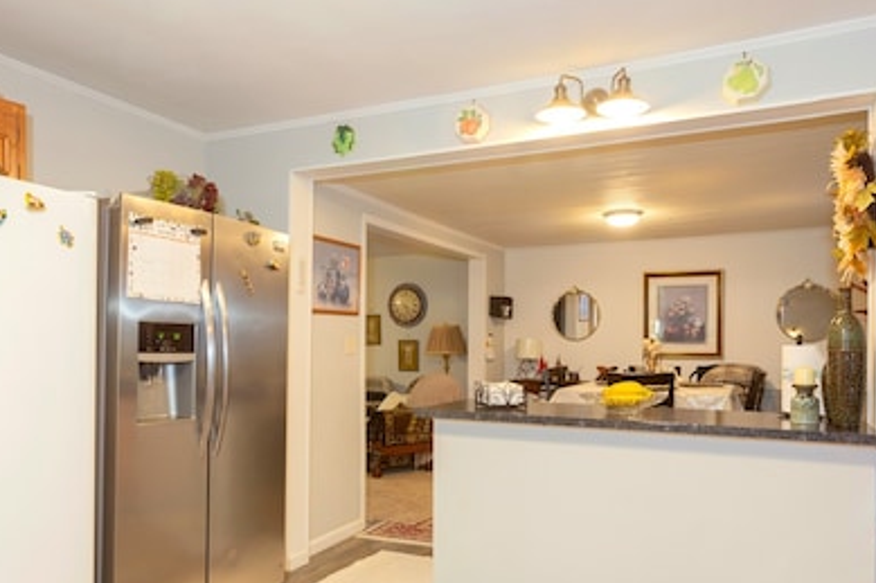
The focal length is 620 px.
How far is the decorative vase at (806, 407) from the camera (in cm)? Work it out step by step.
Edges: (805, 384), (805, 428)
True span ≈ 17.2 cm
Span in pixels = 428 - 384 = 44 px
Distance from the camera = focal length * true span / span in pixels = 620 * 17.2 / 44 = 242.4 cm
